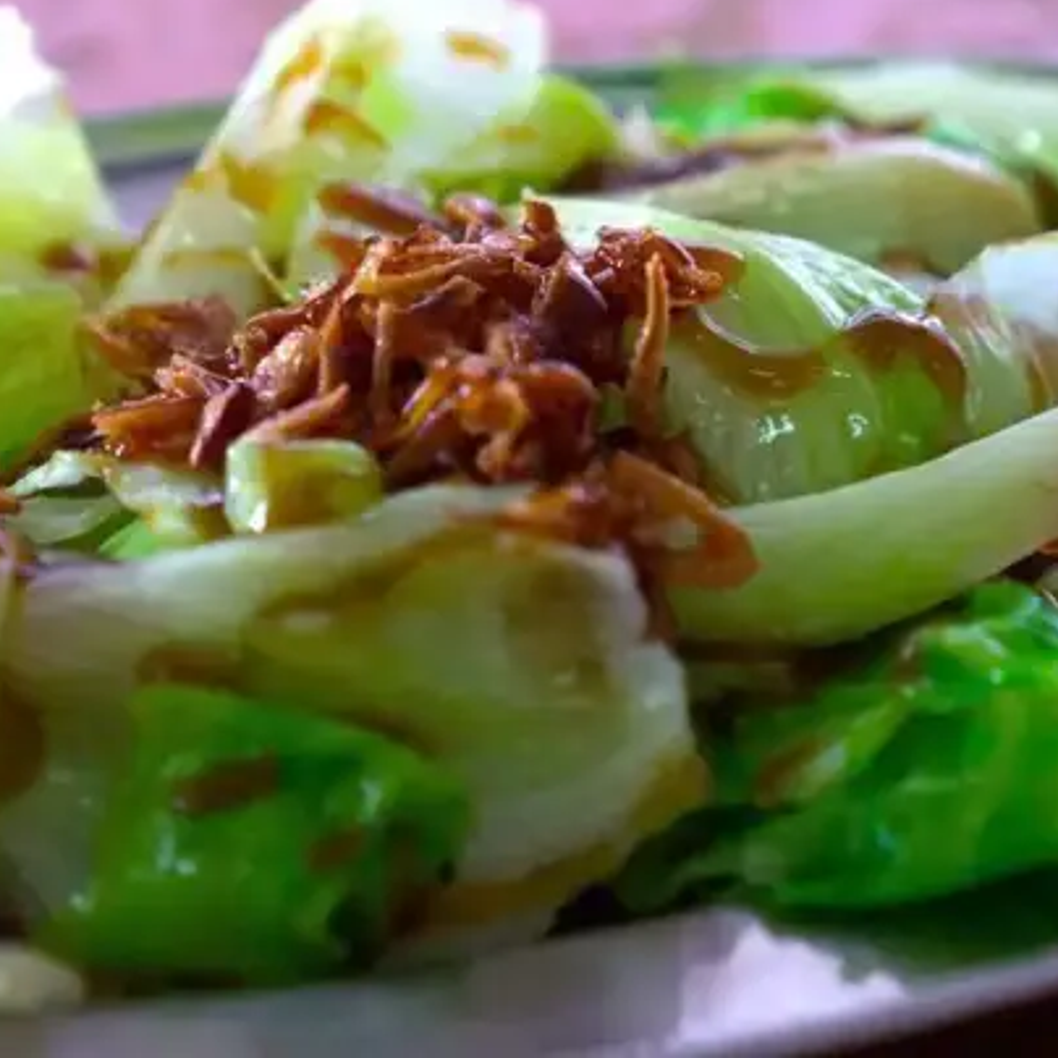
[request] How broad is the green leafy vegetable near 404,671?
[reply] 0.046 m
